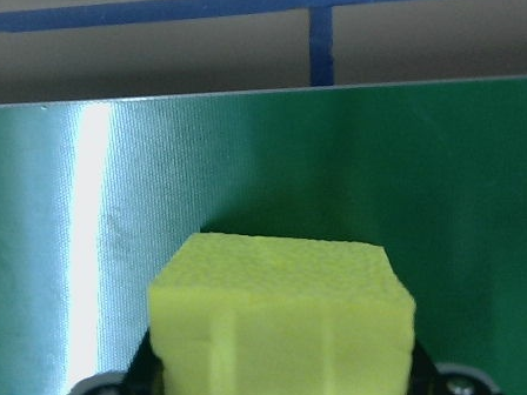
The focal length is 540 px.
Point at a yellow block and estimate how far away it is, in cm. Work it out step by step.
Position in the image: (274, 329)
Opposite edges: (151, 326), (412, 326)
Size in the image = 412 - 151 = 261 px
Actual size ≈ 6.0 cm
Depth = focal length · actual size / size in the image = 540 · 6.0 / 261 = 12.4 cm
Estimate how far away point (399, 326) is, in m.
0.122
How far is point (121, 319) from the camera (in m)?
0.196
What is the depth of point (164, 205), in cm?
18.9
